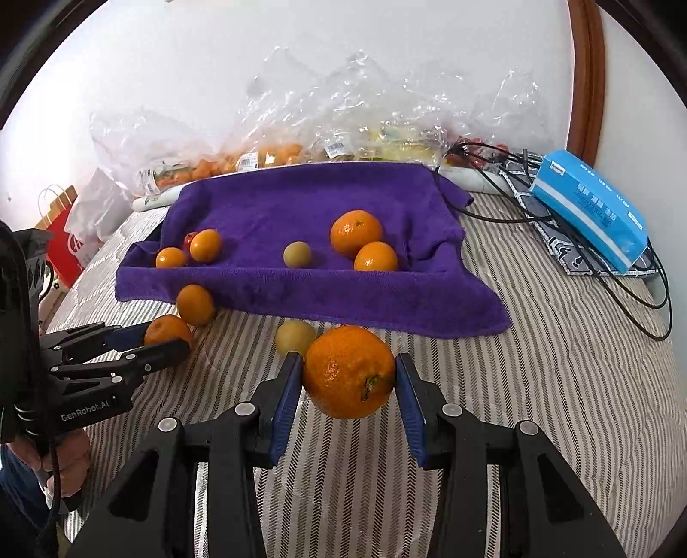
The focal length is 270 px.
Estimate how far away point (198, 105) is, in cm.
37.4
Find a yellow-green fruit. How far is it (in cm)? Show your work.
Position in the image: (296, 254)
Endpoints: (283, 254), (311, 254)
Apparent size = 311 - 283 = 28 px
Physical size ≈ 2.4 cm
Depth = focal length · physical size / apparent size = 270 · 2.4 / 28 = 23.1 cm
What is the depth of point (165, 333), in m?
0.159
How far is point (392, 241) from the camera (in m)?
0.233
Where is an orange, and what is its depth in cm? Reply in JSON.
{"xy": [349, 371], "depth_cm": 9.9}
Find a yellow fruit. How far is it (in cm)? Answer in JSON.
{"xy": [194, 303], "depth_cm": 18.1}
